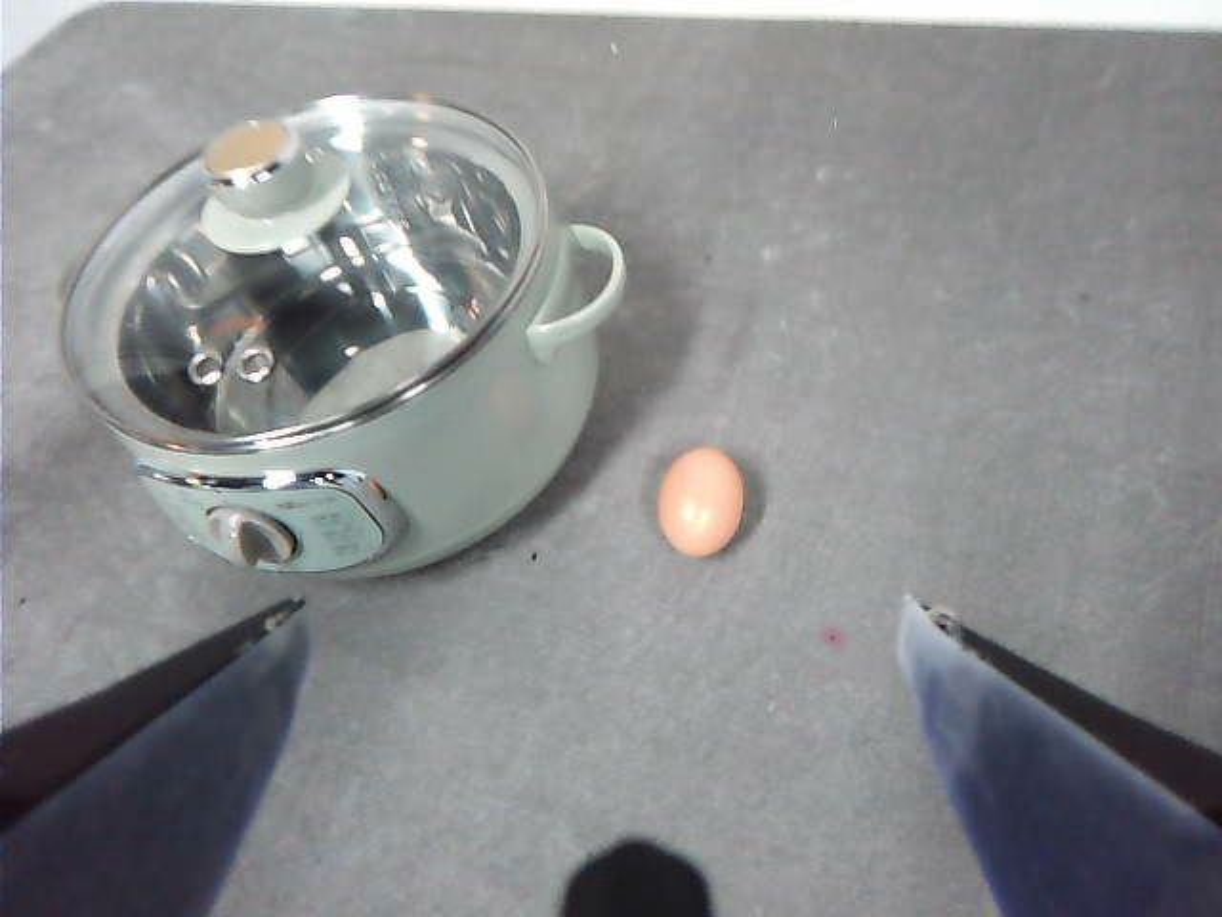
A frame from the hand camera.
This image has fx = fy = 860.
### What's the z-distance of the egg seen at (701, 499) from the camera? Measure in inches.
16.5 in

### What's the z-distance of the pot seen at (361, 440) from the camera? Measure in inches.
14.2 in

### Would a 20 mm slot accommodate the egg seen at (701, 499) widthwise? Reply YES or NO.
NO

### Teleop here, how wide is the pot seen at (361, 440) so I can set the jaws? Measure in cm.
24.4 cm

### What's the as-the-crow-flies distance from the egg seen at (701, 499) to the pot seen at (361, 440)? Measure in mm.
161 mm

